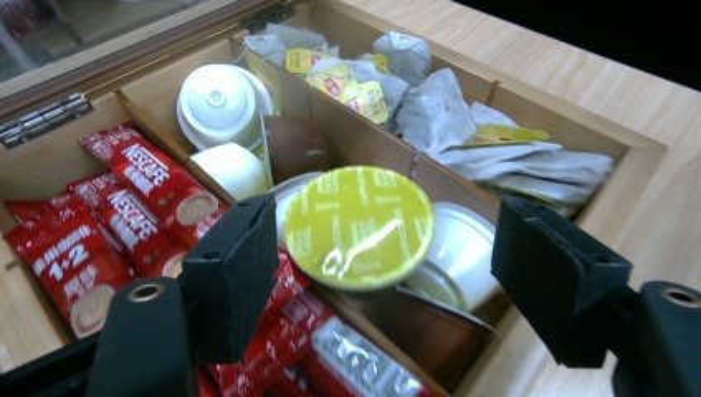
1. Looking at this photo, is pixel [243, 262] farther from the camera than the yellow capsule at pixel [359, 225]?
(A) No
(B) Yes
(A) No
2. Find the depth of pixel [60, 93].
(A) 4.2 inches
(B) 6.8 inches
(B) 6.8 inches
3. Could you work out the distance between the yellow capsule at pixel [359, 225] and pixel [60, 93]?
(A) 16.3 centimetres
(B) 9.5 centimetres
(A) 16.3 centimetres
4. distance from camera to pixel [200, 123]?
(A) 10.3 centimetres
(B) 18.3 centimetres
(B) 18.3 centimetres
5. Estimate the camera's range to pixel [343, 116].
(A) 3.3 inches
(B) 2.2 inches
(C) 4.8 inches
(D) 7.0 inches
(D) 7.0 inches
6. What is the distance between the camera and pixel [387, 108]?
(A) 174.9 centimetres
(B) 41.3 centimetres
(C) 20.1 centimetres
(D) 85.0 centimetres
(C) 20.1 centimetres
